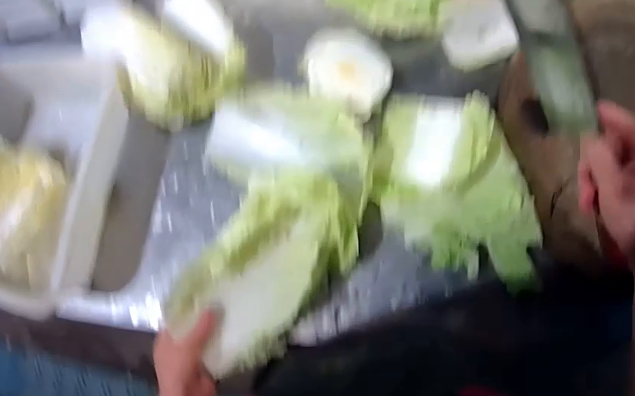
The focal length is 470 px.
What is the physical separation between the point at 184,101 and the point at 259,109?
97mm

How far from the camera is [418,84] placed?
607mm

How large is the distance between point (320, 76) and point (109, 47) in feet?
0.907

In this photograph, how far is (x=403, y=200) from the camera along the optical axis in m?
0.540

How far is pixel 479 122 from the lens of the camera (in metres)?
0.512

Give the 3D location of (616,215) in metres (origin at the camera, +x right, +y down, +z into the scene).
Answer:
(0.215, 0.013, 0.283)

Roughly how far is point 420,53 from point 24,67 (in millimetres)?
678

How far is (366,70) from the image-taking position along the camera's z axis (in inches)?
22.47

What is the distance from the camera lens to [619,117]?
29.0 centimetres

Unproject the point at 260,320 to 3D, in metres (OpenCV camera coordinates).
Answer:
(-0.064, 0.139, 0.508)

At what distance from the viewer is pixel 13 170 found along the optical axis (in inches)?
19.64

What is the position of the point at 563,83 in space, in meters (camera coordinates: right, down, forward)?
(0.198, -0.091, 0.327)

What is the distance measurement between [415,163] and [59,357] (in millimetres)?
1360

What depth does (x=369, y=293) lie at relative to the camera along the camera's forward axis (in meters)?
0.546

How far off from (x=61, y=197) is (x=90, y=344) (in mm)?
1033

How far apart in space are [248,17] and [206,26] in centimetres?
6.6

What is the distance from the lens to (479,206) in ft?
1.644

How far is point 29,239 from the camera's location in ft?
1.656
